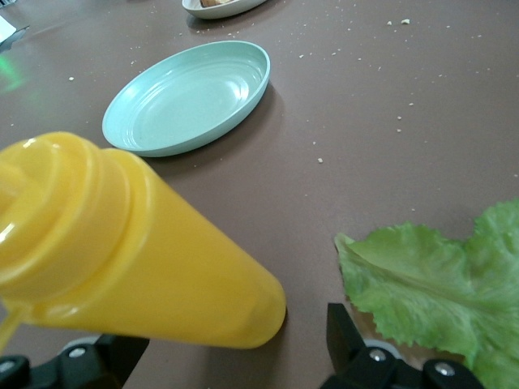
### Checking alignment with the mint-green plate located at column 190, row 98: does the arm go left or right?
I'm going with left.

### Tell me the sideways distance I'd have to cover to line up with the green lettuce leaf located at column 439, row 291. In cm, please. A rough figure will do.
10 centimetres to the right, approximately.

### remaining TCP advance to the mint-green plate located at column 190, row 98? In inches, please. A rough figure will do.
9 inches more.

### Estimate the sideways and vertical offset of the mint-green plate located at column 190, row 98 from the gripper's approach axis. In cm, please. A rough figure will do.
Move the gripper 7 centimetres to the left and 15 centimetres up.

